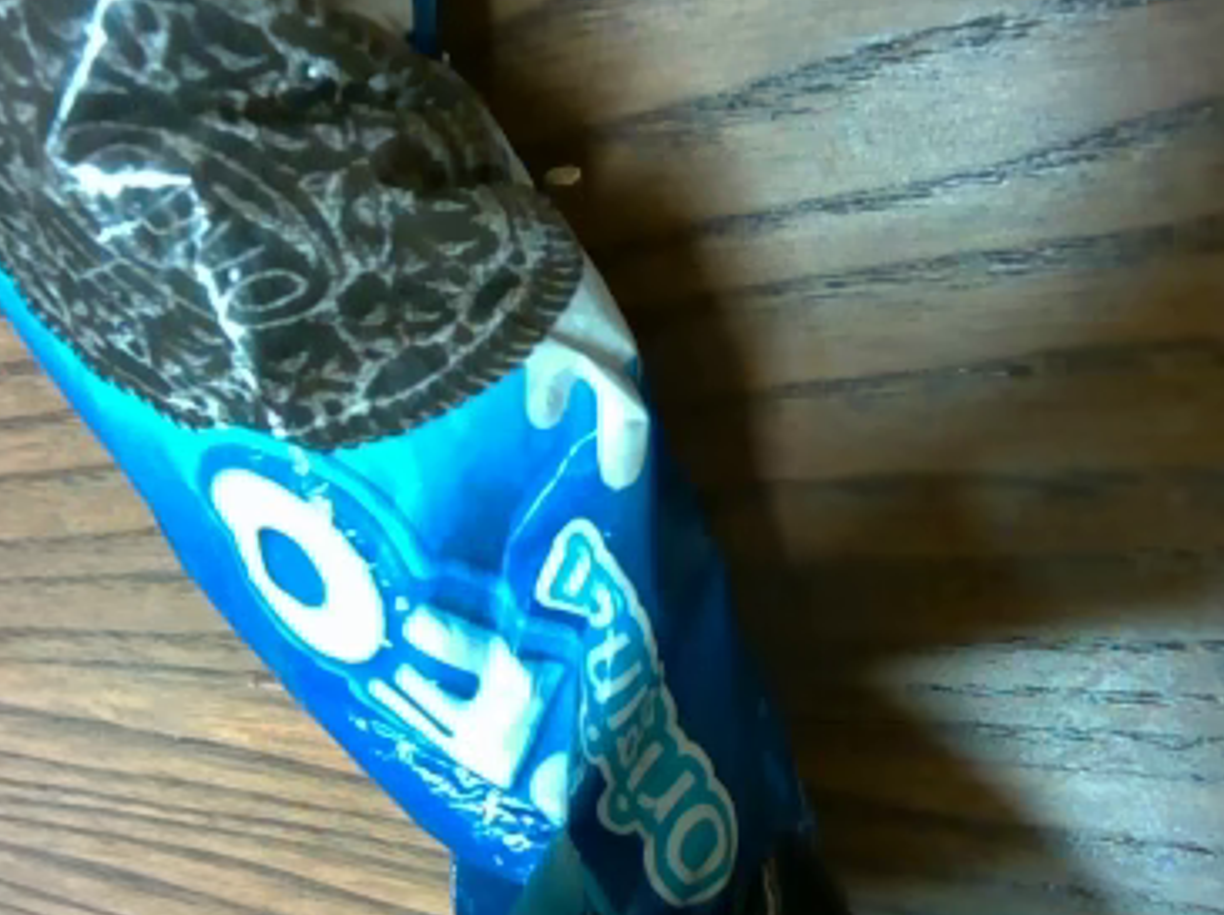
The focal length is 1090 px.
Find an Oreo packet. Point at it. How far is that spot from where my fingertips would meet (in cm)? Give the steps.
Where the fingertips would meet: pixel (679, 890), depth ≈ 9.5 cm
Oreo packet: pixel (283, 266), depth ≈ 7.0 cm
Forward = object depth − fingertip depth = 7.0 − 9.5 = -2.5 cm
Right of the fingertips ≈ -2.6 cm
Down from the fingertips ≈ -4.9 cm
Straight-line distance = √(forward² + right² + down²) = √((-2.5)² + (-2.6)² + (-4.9)²) = 6.1 cm
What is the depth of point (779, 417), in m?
0.10
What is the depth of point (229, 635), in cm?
14.0
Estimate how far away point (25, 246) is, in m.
0.07
